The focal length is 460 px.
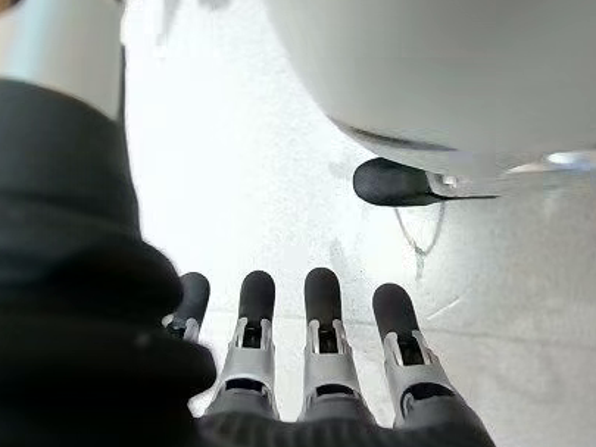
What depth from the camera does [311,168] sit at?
65.1 centimetres

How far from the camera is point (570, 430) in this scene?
0.632 metres

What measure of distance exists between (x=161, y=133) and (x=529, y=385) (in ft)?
1.996

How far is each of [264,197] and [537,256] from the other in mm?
373

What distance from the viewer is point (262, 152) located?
652 millimetres

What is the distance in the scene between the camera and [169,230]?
2.196ft

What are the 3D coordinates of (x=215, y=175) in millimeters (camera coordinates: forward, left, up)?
(660, 121, 70)

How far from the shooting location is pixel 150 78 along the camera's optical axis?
66.3 cm

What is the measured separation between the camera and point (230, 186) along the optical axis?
0.659 metres

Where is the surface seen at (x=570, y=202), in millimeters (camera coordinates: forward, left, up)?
(625, -354, 30)

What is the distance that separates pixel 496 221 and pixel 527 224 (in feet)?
0.123

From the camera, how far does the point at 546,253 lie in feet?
2.068

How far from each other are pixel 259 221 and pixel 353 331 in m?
0.204

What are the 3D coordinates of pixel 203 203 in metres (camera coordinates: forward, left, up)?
(0.664, 0.138, 0.030)

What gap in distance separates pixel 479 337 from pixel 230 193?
1.287 feet

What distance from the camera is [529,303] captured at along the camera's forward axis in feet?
2.078

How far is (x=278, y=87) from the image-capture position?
644mm

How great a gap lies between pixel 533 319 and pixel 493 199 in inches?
6.45
